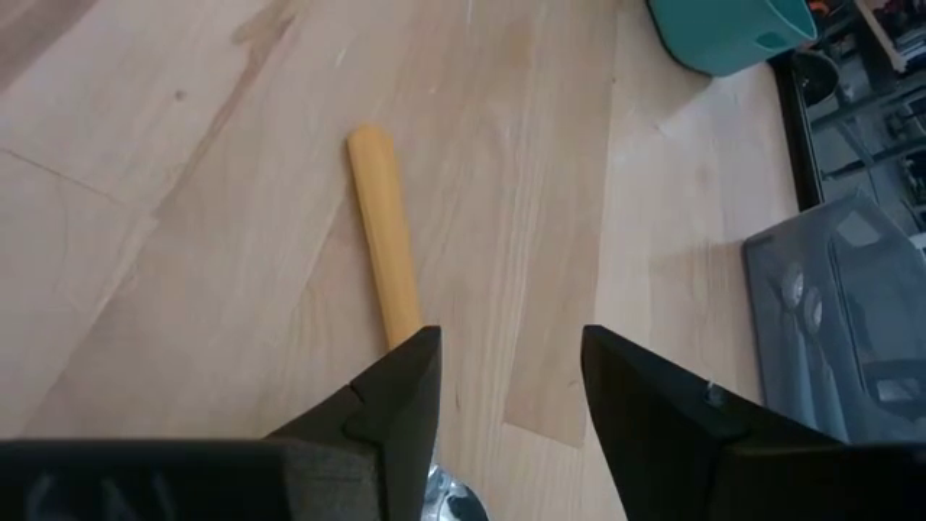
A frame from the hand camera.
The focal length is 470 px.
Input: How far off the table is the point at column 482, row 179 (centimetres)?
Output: 0.0 cm
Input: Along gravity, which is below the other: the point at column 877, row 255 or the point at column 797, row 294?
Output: the point at column 797, row 294
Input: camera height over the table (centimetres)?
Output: 15.3 cm
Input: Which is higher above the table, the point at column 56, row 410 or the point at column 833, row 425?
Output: the point at column 833, row 425
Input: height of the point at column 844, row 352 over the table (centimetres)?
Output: 5.3 cm
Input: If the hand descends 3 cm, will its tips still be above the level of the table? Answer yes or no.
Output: yes
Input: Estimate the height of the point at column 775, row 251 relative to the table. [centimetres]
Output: 2.2 cm
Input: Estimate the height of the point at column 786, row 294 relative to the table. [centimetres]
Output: 2.5 cm
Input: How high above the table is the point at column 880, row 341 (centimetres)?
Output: 4.0 cm
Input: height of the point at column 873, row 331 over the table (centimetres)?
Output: 3.8 cm
